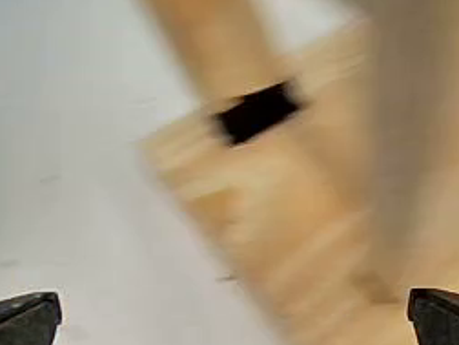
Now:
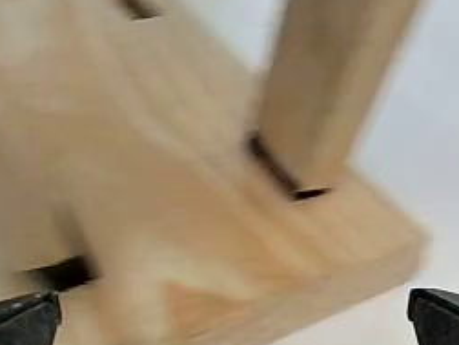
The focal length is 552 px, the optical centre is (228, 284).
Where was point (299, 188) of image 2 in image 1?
moved
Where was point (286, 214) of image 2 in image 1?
moved
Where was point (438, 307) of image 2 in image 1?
on the gripper
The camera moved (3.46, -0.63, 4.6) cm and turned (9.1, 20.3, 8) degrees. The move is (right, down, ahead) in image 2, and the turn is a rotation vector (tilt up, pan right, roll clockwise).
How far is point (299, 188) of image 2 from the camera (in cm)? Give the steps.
Match in image 1: it moved, so can't triangulate
Depth ~ 20.3 cm
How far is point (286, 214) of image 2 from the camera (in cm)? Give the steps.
Match in image 1: it moved, so can't triangulate
Depth ~ 20.1 cm
